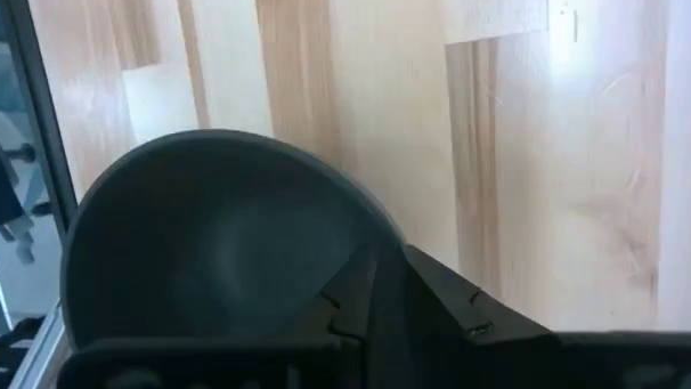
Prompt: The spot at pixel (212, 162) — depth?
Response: The spot at pixel (212, 162) is at a depth of 14.8 centimetres.

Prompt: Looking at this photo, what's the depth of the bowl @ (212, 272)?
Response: The bowl @ (212, 272) is at a depth of 17.9 centimetres.

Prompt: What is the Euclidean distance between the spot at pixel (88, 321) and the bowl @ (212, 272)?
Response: As the crow flies, the spot at pixel (88, 321) to the bowl @ (212, 272) is 5.2 centimetres.

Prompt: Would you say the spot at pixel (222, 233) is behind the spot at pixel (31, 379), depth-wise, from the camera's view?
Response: no

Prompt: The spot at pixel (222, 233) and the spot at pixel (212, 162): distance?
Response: The direct distance between the spot at pixel (222, 233) and the spot at pixel (212, 162) works out to 4.2 centimetres.

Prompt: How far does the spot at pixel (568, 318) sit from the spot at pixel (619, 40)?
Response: The vector from the spot at pixel (619, 40) to the spot at pixel (568, 318) has a length of 12.7 centimetres.

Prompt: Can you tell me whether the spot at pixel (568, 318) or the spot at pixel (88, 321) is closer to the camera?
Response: When the spot at pixel (568, 318) and the spot at pixel (88, 321) are compared by distance to the camera, the closer is the spot at pixel (88, 321).

